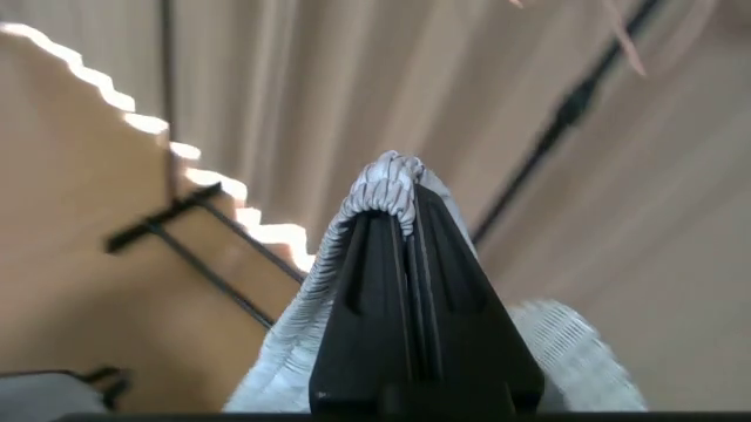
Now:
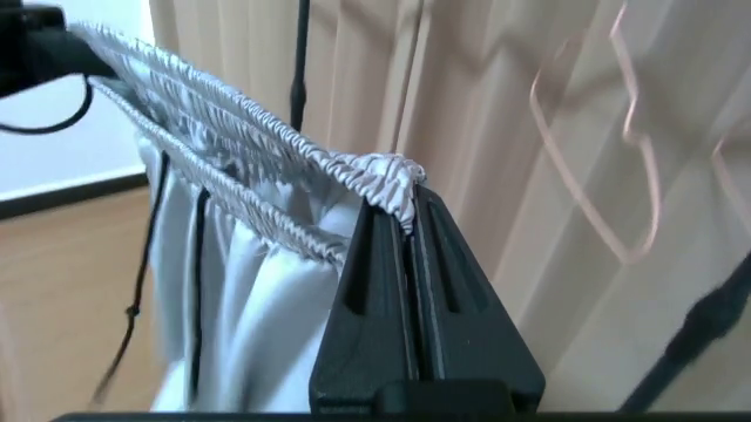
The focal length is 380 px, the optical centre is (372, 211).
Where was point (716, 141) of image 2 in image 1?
out of view
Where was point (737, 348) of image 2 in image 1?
[583, 170]
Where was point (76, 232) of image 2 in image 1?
out of view
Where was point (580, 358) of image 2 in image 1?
[463, 194]
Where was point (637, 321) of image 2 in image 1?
[513, 154]
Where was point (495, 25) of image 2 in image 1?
out of view
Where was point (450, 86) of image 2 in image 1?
out of view
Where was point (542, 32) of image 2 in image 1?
out of view
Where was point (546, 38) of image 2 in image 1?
out of view
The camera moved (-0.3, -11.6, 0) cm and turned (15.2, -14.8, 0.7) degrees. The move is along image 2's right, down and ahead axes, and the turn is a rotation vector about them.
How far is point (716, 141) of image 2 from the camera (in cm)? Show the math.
Match in image 1: out of view, so can't triangulate
Estimated depth ≈ 47.9 cm
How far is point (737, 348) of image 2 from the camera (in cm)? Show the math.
Match in image 1: (583, 170)
Lens distortion: too large to triangulate
Estimated depth ≈ 53.9 cm
